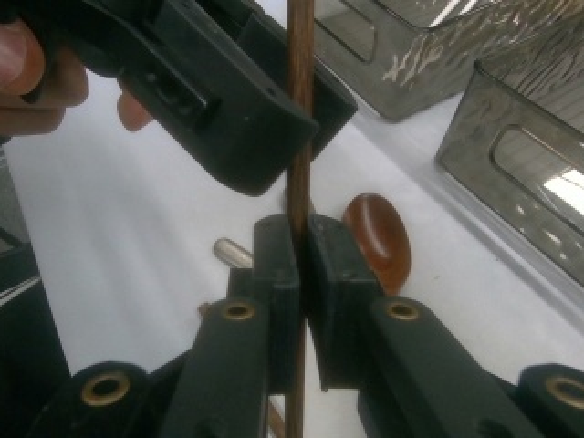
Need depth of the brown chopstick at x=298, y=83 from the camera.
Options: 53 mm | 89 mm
89 mm
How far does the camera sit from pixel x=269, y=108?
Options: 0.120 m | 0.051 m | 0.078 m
0.078 m
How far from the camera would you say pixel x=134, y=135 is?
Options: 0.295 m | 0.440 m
0.295 m
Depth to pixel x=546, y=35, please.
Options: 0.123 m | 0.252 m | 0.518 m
0.252 m
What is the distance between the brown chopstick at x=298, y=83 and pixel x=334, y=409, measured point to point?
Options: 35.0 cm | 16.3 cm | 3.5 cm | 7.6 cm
16.3 cm
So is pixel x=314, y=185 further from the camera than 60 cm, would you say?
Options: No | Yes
No
